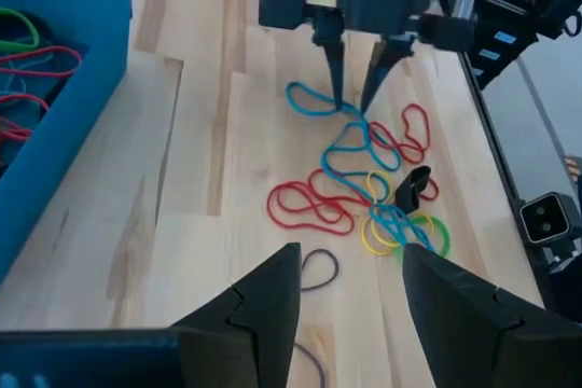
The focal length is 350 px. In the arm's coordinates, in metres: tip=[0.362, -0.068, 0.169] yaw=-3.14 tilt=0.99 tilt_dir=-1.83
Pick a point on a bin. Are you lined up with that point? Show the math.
Bin: at (49, 140)
Spot straight below the gripper: (251, 349)
Gap right in the image ≈ -0.139 m
Gap up in the image ≈ 0.090 m
Image right, in the arm's axes = (cos(yaw), sin(yaw)) = (cos(-3.14), sin(-3.14)) = (-1.000, -0.002)
Image up, in the arm's axes = (-sin(yaw), cos(yaw)) = (0.002, -1.000)
Move = gap right · image right + gap up · image up = -0.139 · (-1.000, -0.002) + 0.090 · (0.002, -1.000) = (0.139, -0.090) m
Goal = tip + move = (0.362, -0.068) + (0.139, -0.090) = (0.501, -0.158) m
Length of the move = √(0.139² + (-0.090)²) = 0.166 m
Lined up (within 0.02 m)? 0.166 ≥ 0.02, so no
